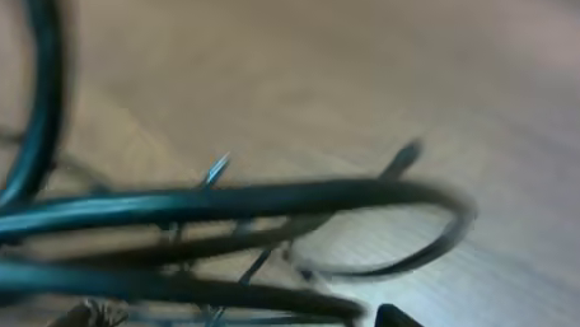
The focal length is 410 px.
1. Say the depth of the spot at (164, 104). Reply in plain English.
The range from the camera to the spot at (164, 104) is 42.4 centimeters.
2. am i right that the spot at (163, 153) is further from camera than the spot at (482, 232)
Yep.
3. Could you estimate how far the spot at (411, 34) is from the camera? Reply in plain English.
The spot at (411, 34) has a depth from the camera of 44.6 centimeters.
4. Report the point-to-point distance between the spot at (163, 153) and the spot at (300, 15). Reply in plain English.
From the spot at (163, 153) to the spot at (300, 15) it is 22.0 centimeters.
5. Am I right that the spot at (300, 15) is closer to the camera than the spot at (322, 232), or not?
Nope.
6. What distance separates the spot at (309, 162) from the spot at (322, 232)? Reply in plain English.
The actual distance between the spot at (309, 162) and the spot at (322, 232) is close to 6.7 centimeters.
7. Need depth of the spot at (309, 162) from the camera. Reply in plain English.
The spot at (309, 162) sits 38.2 centimeters from the camera.
